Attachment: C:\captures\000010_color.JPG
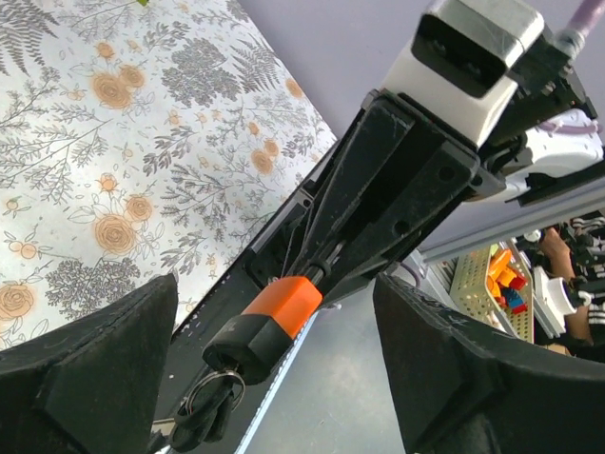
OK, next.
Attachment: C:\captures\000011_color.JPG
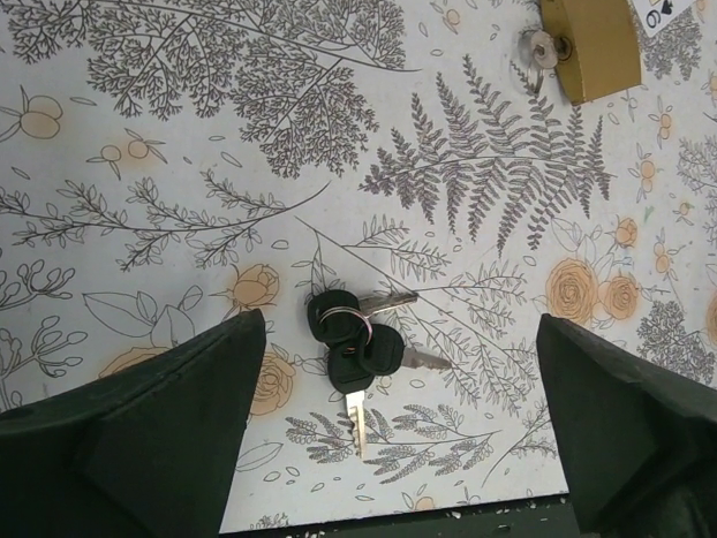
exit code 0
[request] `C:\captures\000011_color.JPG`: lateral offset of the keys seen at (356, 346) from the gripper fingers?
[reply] For the keys seen at (356, 346): 2.0 cm to the left.
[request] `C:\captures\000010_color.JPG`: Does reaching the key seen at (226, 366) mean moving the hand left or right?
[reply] It's left for the key seen at (226, 366).
